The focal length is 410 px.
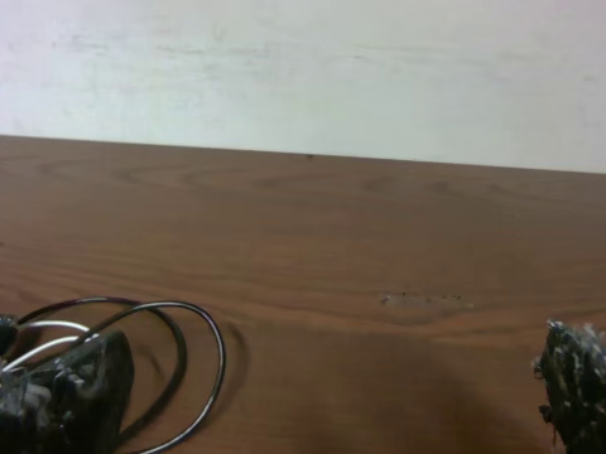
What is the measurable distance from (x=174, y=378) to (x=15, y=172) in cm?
44.0

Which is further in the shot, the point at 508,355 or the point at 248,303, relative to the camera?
the point at 248,303

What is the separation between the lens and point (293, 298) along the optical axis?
0.35 m

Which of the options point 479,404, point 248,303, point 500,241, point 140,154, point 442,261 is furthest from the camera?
point 140,154

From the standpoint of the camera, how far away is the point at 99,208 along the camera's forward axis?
481mm

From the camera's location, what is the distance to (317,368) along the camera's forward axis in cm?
28.9

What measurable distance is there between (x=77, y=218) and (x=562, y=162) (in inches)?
24.60

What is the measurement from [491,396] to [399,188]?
0.30 meters

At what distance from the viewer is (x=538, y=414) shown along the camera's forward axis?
0.25 metres

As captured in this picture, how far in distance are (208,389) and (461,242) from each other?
28.3 cm

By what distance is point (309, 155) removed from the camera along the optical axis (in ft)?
1.98

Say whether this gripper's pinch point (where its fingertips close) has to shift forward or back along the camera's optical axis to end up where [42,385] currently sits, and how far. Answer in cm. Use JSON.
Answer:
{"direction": "back", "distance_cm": 2.3}

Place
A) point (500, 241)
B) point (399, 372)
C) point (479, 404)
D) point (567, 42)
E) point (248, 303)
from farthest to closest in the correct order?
point (567, 42) → point (500, 241) → point (248, 303) → point (399, 372) → point (479, 404)

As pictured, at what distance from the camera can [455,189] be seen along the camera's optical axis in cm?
51.5

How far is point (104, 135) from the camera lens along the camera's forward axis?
64.8cm

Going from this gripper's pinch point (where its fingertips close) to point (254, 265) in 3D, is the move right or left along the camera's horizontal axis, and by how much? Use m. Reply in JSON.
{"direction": "left", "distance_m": 0.051}

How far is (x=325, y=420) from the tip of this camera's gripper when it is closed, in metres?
0.18

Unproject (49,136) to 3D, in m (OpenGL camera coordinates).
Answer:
(-0.398, 0.142, -0.666)

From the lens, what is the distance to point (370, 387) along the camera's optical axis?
27.5 cm

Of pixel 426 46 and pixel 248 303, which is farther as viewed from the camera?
pixel 426 46

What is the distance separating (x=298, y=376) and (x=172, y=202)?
11.32 inches

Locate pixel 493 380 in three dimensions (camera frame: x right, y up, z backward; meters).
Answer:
(0.133, -0.107, -0.277)

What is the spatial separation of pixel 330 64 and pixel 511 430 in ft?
1.51

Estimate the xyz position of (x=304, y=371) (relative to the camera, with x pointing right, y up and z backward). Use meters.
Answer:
(0.002, -0.101, -0.288)

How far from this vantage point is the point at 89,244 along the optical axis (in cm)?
42.2

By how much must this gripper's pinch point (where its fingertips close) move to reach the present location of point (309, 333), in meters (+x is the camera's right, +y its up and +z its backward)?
(0.000, -0.048, -0.223)

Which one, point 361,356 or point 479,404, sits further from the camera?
point 361,356
